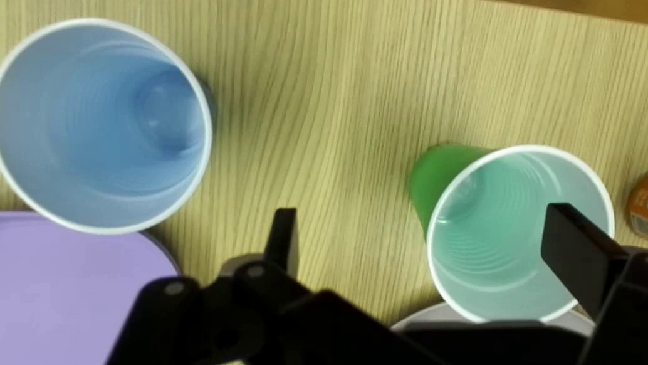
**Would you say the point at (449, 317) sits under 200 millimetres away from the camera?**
No

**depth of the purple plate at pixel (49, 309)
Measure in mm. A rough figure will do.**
342 millimetres

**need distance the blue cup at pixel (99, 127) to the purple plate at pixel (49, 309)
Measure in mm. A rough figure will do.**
159 millimetres

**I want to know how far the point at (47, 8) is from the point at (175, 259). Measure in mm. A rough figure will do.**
187 millimetres

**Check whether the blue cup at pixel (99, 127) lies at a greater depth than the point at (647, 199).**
No

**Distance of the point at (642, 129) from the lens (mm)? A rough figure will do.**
329 millimetres

